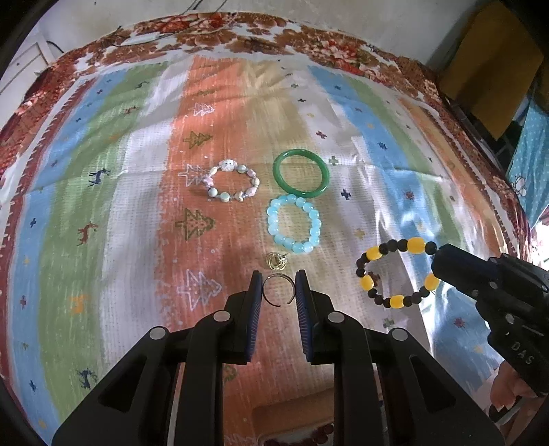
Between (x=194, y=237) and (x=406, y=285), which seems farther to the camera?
(x=406, y=285)

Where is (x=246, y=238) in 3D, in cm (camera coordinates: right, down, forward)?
(-3.2, 1.2, 21.6)

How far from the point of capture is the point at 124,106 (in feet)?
0.871

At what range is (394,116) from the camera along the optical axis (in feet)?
1.509

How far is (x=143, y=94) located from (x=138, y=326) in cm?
39.7

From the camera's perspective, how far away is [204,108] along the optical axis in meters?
0.294

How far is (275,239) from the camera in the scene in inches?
8.69

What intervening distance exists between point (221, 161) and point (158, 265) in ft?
0.477

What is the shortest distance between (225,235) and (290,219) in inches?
2.94

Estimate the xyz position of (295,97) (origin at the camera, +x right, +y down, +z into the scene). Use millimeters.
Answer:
(34, -257, 362)

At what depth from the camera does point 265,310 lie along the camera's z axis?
0.187 m

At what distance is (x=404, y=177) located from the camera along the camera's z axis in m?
0.329

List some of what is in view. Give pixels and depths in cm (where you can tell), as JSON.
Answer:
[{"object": "thin ring", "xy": [278, 291]}, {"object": "gold charm", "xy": [277, 261], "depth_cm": 21.2}, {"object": "yellow-black bracelet", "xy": [394, 270]}]

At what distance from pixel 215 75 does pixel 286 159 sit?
27.6 cm

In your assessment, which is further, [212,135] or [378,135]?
[378,135]

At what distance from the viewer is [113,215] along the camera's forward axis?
0.610 feet

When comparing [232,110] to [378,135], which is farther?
[378,135]

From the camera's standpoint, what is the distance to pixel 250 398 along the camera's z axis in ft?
0.472
